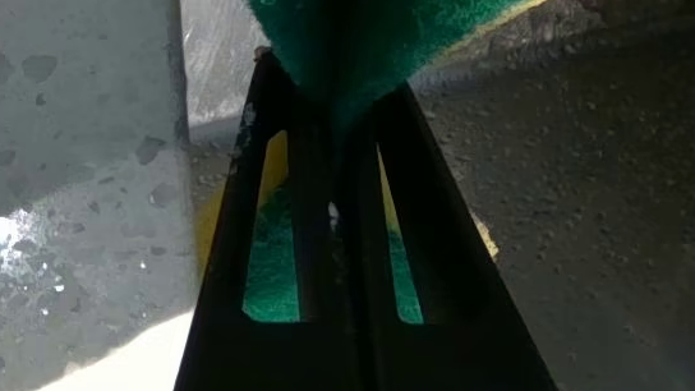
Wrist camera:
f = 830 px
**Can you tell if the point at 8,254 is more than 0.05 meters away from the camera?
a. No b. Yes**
b.

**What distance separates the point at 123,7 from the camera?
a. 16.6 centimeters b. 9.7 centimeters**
b.

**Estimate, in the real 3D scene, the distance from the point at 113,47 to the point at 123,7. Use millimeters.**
5 millimeters

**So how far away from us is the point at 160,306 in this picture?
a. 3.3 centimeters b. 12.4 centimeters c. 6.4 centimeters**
b.

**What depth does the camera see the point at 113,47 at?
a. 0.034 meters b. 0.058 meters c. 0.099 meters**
c.

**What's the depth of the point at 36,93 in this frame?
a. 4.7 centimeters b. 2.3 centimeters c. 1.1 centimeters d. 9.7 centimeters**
d.

